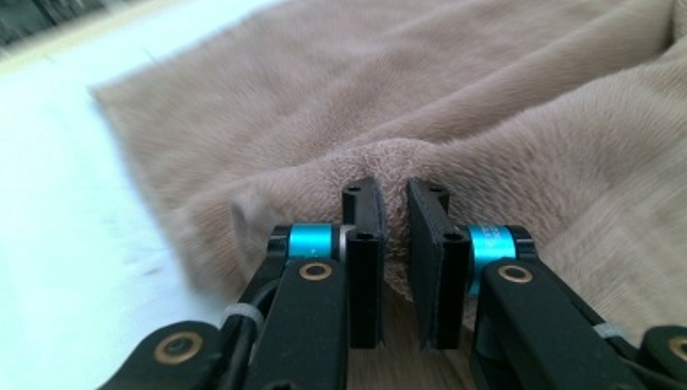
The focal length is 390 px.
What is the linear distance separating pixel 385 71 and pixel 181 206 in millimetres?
145

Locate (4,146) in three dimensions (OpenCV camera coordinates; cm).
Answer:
(-20.4, -2.9, 23.5)

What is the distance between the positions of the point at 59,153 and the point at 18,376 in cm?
12.5

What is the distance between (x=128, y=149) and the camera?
22.4 centimetres

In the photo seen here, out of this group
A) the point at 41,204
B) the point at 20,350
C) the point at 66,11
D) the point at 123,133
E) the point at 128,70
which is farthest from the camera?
the point at 66,11

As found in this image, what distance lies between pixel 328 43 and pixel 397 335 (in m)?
0.20

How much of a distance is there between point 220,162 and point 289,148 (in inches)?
1.52

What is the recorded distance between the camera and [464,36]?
0.841 feet

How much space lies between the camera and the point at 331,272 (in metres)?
0.07

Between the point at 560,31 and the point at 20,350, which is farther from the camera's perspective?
the point at 560,31

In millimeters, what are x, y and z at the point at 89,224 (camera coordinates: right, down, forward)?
(-128, 15, 197)

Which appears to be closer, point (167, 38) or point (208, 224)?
point (208, 224)

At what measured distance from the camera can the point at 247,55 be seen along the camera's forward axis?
10.44 inches

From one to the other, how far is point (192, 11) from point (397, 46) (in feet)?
0.55

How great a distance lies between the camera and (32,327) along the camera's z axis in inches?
6.67

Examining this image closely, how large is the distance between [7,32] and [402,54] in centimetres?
146.9

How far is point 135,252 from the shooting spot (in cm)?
18.5

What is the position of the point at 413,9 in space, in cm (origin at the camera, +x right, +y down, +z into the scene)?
(5.2, -13.6, 28.0)

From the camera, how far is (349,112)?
0.740ft

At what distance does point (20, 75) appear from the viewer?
0.902 ft

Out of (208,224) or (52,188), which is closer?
(208,224)

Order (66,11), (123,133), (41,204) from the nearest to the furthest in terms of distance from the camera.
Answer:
(41,204) → (123,133) → (66,11)

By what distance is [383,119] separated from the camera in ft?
0.72
